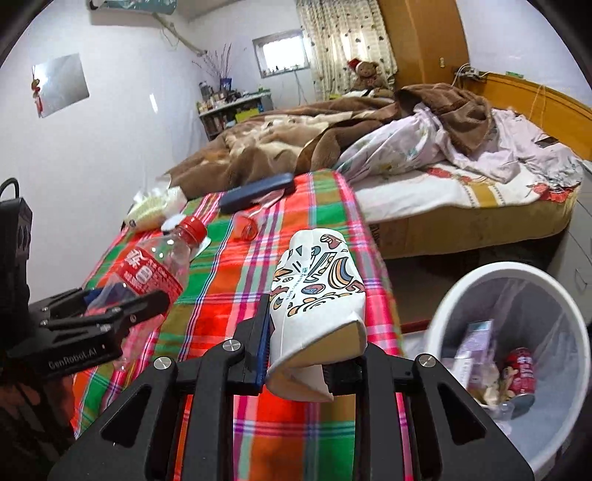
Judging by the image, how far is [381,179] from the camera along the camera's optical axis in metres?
0.59

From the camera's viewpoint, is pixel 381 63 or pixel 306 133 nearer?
pixel 306 133

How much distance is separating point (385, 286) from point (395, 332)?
57 millimetres

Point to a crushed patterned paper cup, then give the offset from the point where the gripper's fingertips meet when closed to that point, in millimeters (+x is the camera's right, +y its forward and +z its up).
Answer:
(318, 292), offset (9, -47, 19)

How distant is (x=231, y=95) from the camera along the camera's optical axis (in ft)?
6.35

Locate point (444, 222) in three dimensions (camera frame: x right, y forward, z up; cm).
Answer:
(40.0, 48.9, 5.8)

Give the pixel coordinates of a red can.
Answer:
(520, 374)

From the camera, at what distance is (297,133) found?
0.76 metres

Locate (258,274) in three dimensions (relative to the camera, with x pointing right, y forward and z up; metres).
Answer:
(-0.038, 0.268, -0.035)

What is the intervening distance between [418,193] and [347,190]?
27.4cm

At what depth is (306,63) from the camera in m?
1.92

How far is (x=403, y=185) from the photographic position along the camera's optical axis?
1.809 feet

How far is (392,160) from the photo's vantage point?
561mm

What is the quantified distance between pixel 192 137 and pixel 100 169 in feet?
3.70

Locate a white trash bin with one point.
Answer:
(444, 303)

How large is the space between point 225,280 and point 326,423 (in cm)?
19.8

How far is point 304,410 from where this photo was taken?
0.465ft

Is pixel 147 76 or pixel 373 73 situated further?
pixel 373 73

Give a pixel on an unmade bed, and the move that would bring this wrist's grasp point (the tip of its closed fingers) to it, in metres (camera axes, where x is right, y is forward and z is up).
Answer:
[407, 155], offset (0.335, 0.425, 0.292)

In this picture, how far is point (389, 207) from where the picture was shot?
51.5 cm

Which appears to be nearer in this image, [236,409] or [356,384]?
[356,384]
